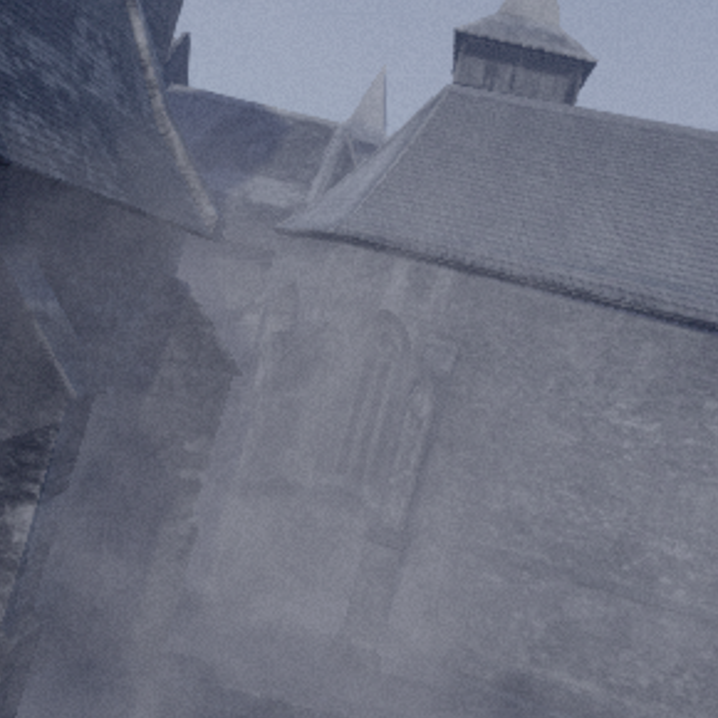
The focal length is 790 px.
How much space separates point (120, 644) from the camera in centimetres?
1380

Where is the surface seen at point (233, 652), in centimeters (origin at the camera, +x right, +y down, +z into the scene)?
(-208, 496, 1493)

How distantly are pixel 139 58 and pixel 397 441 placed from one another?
28.5 ft

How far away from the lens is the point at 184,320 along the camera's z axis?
1313 cm

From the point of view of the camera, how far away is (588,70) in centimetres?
2353

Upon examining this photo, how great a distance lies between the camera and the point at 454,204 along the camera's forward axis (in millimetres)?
16915

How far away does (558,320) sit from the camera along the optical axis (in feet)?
50.6

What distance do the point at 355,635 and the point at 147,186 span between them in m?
8.94

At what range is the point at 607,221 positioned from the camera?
16.2m

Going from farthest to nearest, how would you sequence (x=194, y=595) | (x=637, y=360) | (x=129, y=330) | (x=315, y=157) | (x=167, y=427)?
(x=315, y=157) > (x=194, y=595) > (x=637, y=360) > (x=167, y=427) > (x=129, y=330)

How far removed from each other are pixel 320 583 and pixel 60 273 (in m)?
9.18

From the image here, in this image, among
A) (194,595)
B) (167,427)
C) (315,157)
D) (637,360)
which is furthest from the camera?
(315,157)

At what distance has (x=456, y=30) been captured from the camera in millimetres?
23059

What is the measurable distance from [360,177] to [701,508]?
10250mm

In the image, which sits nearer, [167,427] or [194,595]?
[167,427]

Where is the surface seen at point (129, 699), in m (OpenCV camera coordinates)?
(-3.25, 4.83, 12.76)

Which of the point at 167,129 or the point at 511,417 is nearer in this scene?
the point at 167,129

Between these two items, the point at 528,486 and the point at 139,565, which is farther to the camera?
the point at 528,486

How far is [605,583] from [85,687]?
29.2 feet

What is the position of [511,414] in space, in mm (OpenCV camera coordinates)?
(3063, 1002, 15710)

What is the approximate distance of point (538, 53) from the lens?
23127 mm

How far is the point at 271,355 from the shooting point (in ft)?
52.6

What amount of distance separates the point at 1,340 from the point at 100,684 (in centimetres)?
659
